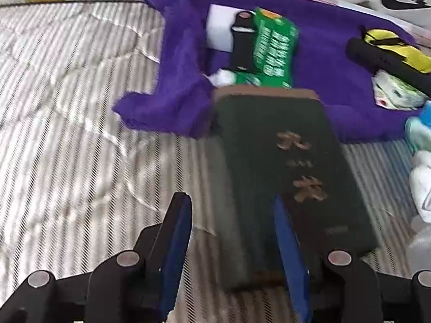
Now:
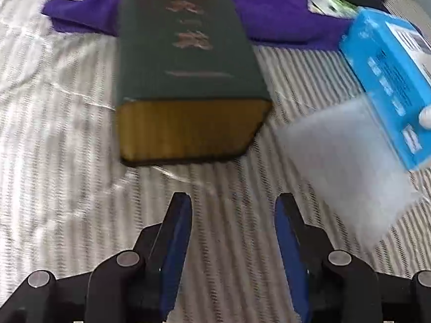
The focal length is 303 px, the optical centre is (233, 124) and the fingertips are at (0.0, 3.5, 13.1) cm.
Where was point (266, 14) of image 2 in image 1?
[348, 118]
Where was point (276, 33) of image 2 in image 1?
[354, 133]
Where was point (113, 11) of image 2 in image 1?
[198, 118]
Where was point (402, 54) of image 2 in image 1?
out of view
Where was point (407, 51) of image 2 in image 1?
out of view
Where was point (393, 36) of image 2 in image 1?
out of view
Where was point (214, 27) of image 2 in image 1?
[325, 169]
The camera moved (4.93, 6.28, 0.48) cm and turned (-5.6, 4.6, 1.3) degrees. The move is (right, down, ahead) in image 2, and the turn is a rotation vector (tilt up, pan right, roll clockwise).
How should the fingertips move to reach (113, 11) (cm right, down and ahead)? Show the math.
Match in image 1: (198, 118)
Lens distortion: too large to triangulate
Depth by eye ≈ 20.8 cm
Right of the camera ≈ -9.2 cm
Down from the camera ≈ -8.7 cm
Offset = (right, down, depth) − fingertips = (-9.2, -8.7, 20.8) − (0.0, 3.5, 13.1) = (-9.2, -12.2, 7.7) cm
Would the fingertips close on that exact spot? no
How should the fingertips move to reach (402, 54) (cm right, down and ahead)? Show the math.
Match in image 1: out of view, so can't triangulate
Depth by eye ≈ 23.5 cm
Right of the camera ≈ 15.1 cm
Down from the camera ≈ -6.3 cm
Offset = (right, down, depth) − fingertips = (15.1, -6.3, 23.5) − (0.0, 3.5, 13.1) = (15.1, -9.8, 10.4) cm
Would the fingertips close on that exact spot? no
